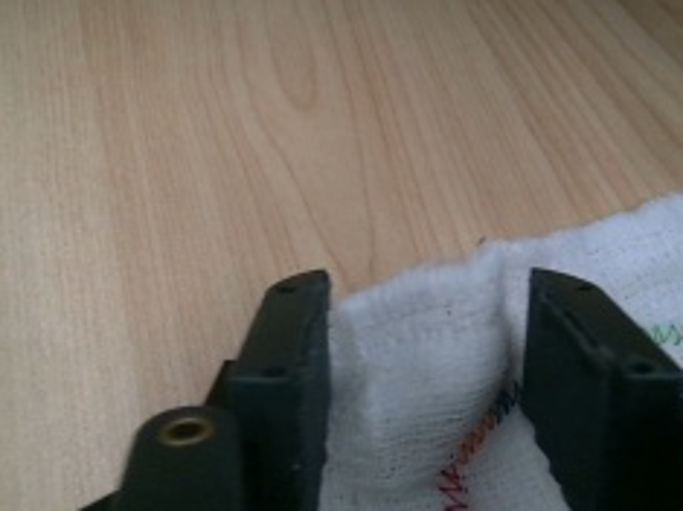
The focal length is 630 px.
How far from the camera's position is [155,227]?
123 millimetres

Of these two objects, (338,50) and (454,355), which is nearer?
(454,355)

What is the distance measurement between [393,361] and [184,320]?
41 mm

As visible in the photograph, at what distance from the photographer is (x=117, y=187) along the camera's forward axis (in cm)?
12.7

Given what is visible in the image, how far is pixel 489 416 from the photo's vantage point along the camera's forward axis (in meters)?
0.10

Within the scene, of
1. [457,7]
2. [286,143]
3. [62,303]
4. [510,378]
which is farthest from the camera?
[457,7]

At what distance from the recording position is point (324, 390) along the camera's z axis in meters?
0.08

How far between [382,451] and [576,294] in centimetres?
3.7

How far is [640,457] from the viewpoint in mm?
67

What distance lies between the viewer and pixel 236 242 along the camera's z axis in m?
0.12

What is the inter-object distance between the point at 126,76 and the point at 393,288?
77 millimetres

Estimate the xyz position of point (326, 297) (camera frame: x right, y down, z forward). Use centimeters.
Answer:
(-0.2, 0.6, 9.2)

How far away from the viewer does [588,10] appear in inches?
6.42

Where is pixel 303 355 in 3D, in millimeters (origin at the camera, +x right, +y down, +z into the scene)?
(-4, 12, 73)

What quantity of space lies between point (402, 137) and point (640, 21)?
7.8 cm

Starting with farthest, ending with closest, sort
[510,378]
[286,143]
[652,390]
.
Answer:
[286,143] > [510,378] > [652,390]

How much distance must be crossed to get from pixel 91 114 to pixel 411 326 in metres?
0.08

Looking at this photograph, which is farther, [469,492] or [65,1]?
[65,1]

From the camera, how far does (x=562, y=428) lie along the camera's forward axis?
7.7 centimetres

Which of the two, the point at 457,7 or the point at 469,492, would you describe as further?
the point at 457,7

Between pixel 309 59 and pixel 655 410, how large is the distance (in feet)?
0.36

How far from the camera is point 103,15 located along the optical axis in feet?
0.49

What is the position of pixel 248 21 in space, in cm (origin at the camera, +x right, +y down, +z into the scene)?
(-2.2, -5.5, 15.2)
